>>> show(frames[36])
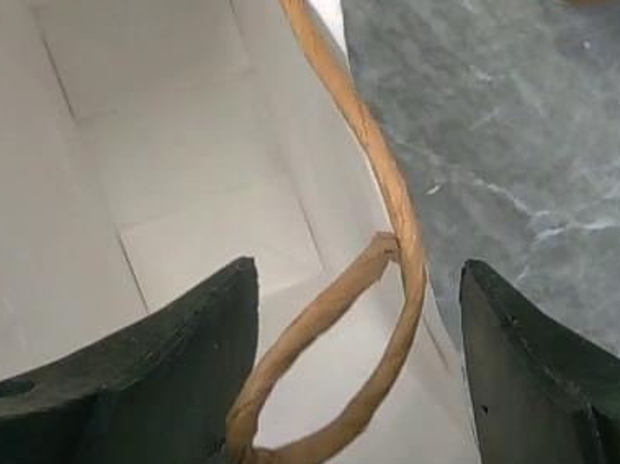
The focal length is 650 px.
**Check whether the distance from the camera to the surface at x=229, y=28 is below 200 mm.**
no

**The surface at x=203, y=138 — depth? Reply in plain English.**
Around 407 mm.

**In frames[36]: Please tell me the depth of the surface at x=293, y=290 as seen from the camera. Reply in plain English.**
It's about 427 mm away.

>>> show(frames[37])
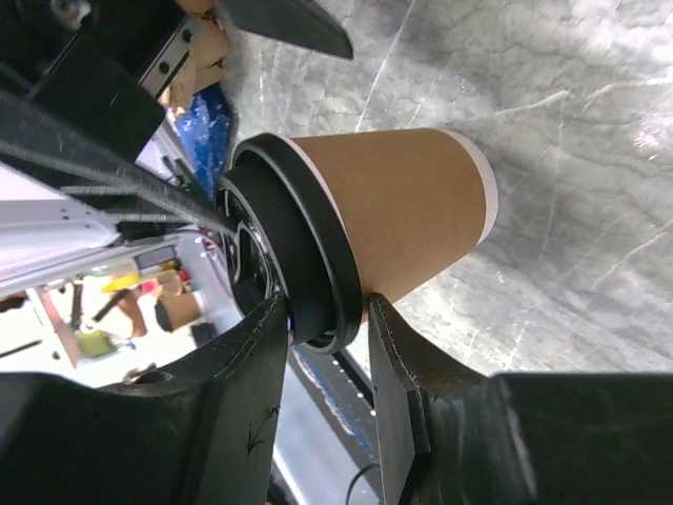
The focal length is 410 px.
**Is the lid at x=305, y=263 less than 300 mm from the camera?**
yes

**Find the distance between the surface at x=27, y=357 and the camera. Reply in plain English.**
Close to 2527 mm.

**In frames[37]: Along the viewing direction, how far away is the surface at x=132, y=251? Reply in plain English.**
Close to 1001 mm.

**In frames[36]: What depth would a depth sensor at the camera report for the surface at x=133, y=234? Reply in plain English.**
The surface at x=133, y=234 sits about 409 mm away.

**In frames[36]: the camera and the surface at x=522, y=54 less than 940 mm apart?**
yes

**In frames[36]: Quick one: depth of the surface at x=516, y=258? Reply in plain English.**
The camera is 447 mm from the surface at x=516, y=258.

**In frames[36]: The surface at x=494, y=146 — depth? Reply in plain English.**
It's about 434 mm away.

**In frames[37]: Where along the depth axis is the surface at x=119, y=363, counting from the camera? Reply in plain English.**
That's 2760 mm.

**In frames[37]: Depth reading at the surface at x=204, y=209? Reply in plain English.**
Maybe 155 mm.

